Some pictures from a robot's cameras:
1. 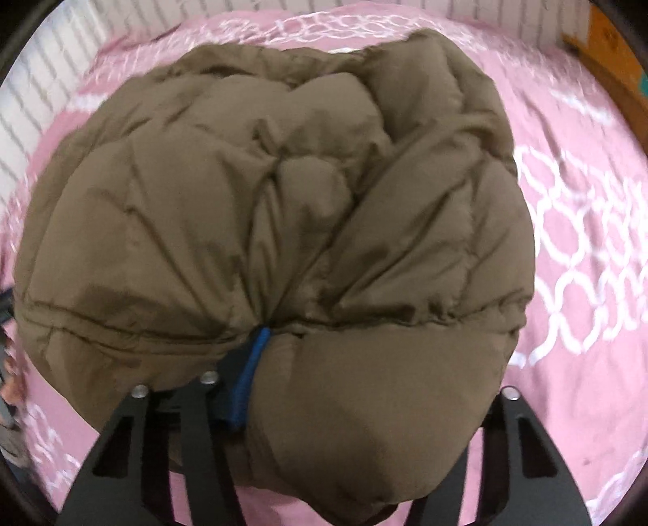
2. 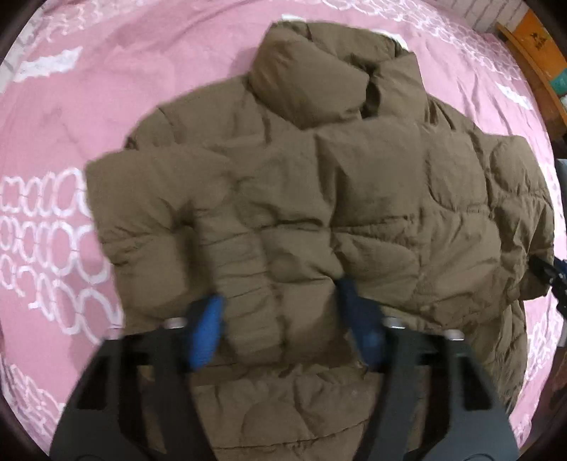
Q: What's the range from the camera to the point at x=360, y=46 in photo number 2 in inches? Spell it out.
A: seven inches
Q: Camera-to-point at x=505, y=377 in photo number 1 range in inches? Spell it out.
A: four inches
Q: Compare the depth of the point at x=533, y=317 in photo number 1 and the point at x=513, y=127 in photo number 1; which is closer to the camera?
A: the point at x=533, y=317 in photo number 1
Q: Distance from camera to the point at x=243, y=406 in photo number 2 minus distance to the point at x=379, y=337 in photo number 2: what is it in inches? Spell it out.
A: three inches
